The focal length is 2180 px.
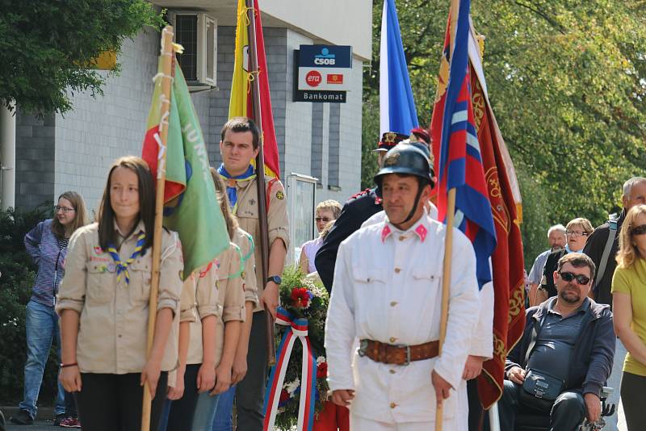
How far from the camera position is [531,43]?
176 feet

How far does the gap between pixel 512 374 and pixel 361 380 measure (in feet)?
18.3

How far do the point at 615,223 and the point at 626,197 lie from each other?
784 mm

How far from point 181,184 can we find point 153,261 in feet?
2.75

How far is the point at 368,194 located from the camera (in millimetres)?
12851

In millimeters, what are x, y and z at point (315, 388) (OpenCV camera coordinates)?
(-51, 1146, 14442)

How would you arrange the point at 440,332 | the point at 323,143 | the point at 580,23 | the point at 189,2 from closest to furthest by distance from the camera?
the point at 440,332 < the point at 189,2 < the point at 323,143 < the point at 580,23

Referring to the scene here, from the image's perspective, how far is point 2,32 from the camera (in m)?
17.7

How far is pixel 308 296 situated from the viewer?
568 inches

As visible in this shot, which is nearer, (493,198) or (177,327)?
(177,327)

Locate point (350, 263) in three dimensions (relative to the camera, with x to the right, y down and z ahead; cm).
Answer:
(13, 22, 1018)

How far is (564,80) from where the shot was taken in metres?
53.3

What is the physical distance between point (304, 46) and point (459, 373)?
2572 centimetres

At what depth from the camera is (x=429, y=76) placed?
52.8 m

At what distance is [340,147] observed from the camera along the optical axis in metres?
41.9

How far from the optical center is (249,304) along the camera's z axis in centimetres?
1241

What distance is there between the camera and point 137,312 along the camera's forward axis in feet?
33.0

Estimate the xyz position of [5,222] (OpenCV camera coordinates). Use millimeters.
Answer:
(-3229, 70, 22178)

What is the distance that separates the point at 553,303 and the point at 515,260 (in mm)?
3343

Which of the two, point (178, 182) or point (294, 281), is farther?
point (294, 281)

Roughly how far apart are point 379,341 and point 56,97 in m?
9.54

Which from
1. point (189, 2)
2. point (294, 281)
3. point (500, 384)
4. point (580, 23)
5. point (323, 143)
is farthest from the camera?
point (580, 23)

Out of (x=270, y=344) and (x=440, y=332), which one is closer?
(x=440, y=332)
